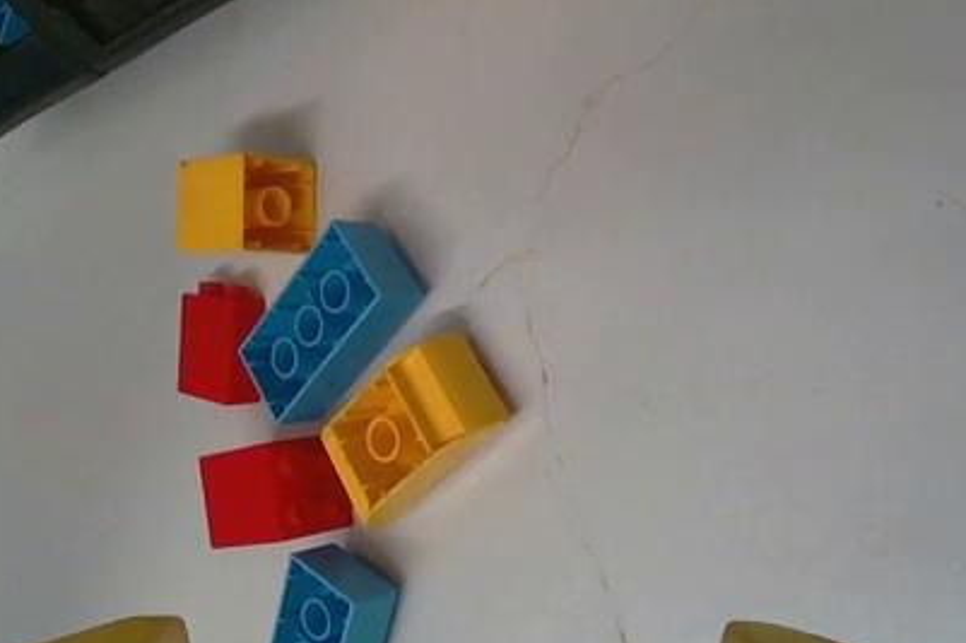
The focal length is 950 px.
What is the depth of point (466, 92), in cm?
28.2
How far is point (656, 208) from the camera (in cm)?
24.0
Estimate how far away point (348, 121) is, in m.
0.316
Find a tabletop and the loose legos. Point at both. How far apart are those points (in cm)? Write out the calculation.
Tabletop: at (880, 350), depth ≈ 20.5 cm
Loose legos: at (326, 314), depth ≈ 29.4 cm
Offset in the image plane ≈ 13.1 cm
Depth offset = 29.4 - 20.5 = 8.9 cm
Straight-line distance = √(offset in the image plane² + depth offset²) = √(13.1² + 8.9²) = 15.8 cm
